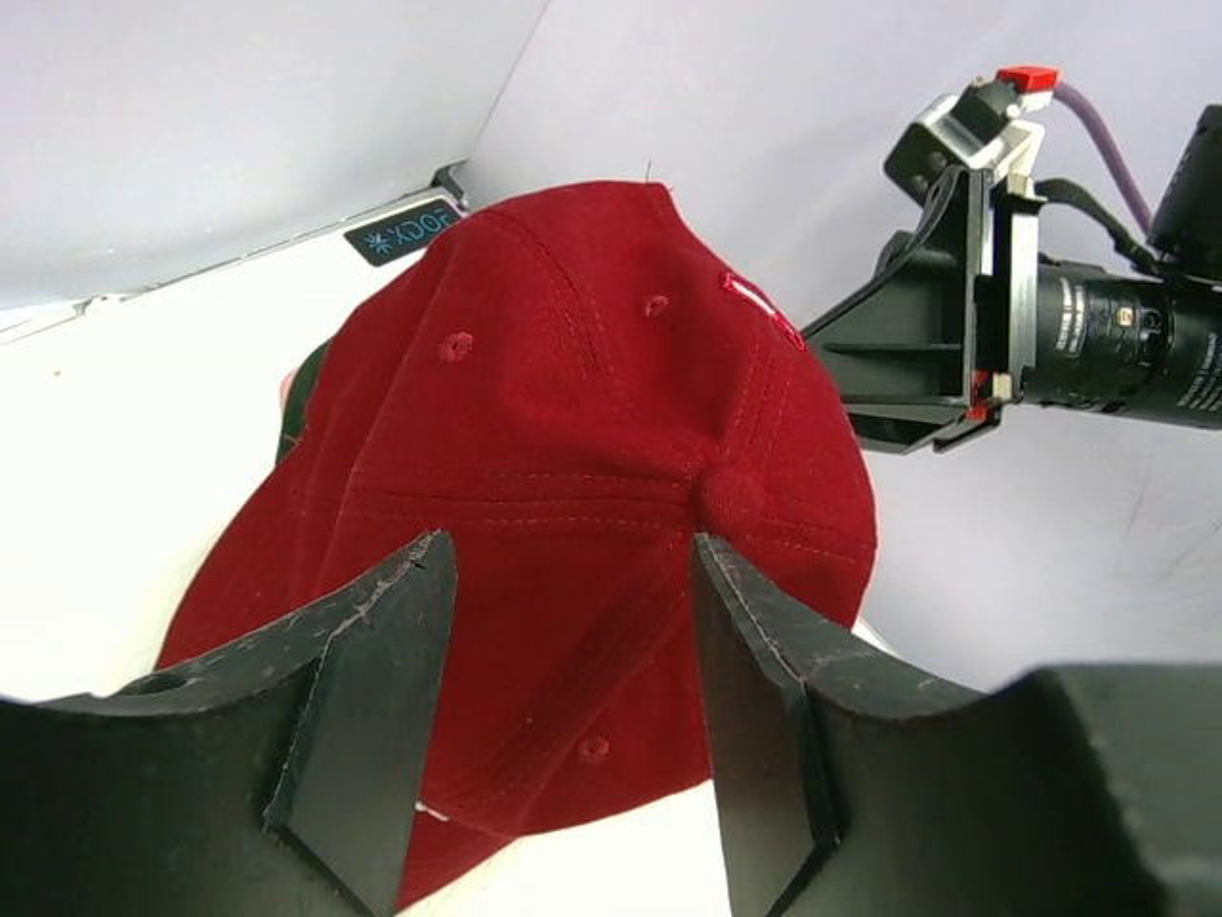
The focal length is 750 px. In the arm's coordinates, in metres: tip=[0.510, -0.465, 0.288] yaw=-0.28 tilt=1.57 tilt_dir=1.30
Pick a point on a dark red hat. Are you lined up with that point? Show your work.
Dark red hat: at (569, 392)
Going straight down, the gripper lands at: (545, 573)
Offset right in the image ≈ -0.005 m, ignoring height (the point only appears right of the landing spot because of the viewpoint)
Offset up in the image ≈ 0.037 m
Image right, in the arm's axes = (cos(yaw), sin(yaw)) = (cos(-0.28), sin(-0.28)) = (0.961, -0.276)
Image up, in the arm's axes = (-sin(yaw), cos(yaw)) = (0.276, 0.961)
Move = offset right × image right + offset up × image up = -0.005 × (0.961, -0.276) + 0.037 × (0.276, 0.961) = (0.005, 0.037) m
Goal = tip + move = (0.510, -0.465) + (0.005, 0.037) = (0.515, -0.428) m
Distance to move = √(0.005² + 0.037²) = 0.037 m
Lined up (within 0.02 m)? 0.037 ≥ 0.02, so no
